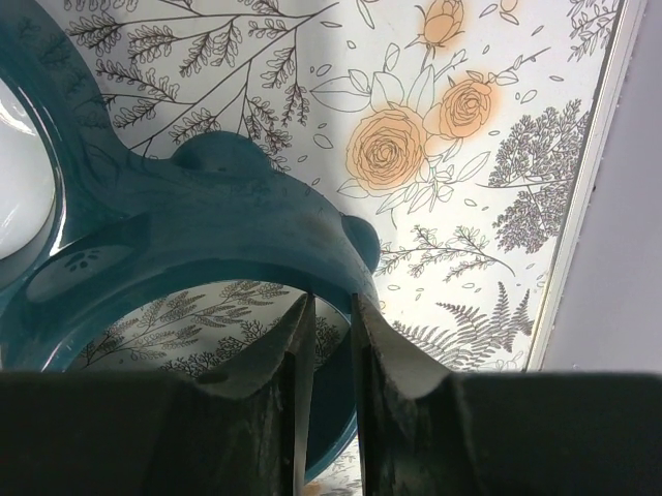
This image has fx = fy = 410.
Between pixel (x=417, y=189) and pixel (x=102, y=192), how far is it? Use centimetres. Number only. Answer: 13.6
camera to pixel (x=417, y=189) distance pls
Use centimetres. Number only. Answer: 20.0
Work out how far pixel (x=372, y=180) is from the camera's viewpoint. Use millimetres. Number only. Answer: 190
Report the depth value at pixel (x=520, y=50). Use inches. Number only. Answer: 6.9
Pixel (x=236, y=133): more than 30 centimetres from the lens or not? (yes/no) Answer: No.
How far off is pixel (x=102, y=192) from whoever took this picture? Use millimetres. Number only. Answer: 142
